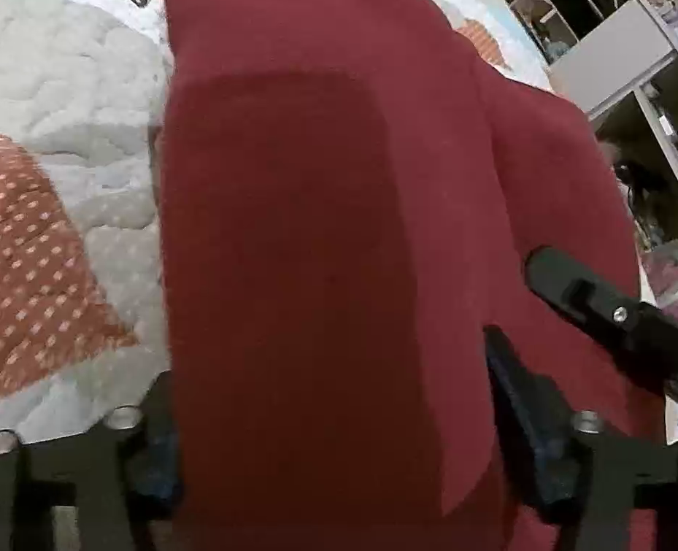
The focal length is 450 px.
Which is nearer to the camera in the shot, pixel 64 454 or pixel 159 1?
pixel 64 454

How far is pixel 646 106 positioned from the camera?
3.737 feet

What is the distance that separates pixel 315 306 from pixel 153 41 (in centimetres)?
14.3

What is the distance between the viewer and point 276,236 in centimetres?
8.7

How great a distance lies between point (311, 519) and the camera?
2.90 inches

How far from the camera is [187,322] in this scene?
0.279 feet

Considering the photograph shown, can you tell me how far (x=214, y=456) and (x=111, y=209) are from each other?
3.36 inches

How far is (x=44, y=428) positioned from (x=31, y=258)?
47mm

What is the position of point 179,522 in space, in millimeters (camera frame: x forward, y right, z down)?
(73, -30, 48)

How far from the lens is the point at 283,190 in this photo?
0.291 ft

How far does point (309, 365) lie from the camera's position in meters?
0.081

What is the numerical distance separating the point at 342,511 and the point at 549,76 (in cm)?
43.5

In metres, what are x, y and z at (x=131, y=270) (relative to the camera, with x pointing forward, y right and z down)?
(0.122, -0.060, 0.000)

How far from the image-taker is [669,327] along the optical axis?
115 millimetres

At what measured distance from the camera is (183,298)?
0.284 feet

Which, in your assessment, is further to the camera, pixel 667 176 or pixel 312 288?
pixel 667 176

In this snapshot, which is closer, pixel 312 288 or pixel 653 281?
pixel 312 288

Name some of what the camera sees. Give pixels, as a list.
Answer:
- dark maroon garment (316, 128)
